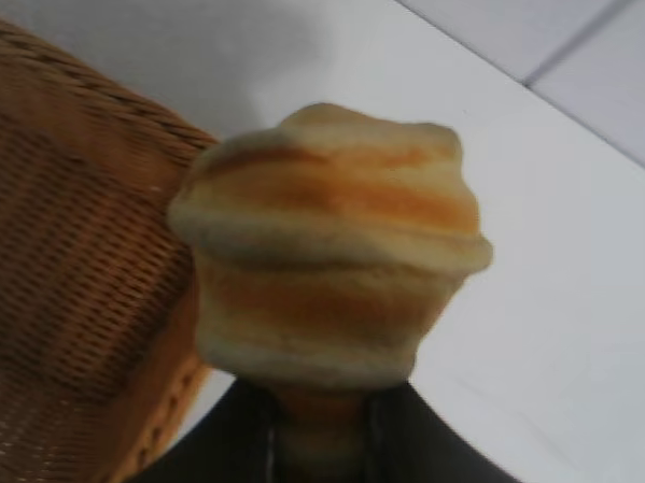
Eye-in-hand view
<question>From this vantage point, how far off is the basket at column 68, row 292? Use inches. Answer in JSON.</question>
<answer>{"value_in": 11.7}</answer>
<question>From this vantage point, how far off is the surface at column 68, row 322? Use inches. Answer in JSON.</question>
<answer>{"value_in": 11.7}</answer>
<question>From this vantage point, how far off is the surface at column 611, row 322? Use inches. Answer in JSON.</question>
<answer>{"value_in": 14.5}</answer>
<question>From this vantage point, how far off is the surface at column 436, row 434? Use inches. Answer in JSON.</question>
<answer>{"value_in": 3.3}</answer>
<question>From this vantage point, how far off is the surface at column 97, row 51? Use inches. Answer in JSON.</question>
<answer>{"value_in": 12.5}</answer>
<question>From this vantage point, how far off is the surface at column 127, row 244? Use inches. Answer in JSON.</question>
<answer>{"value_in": 12.1}</answer>
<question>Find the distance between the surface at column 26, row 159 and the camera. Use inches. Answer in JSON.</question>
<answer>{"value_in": 11.8}</answer>
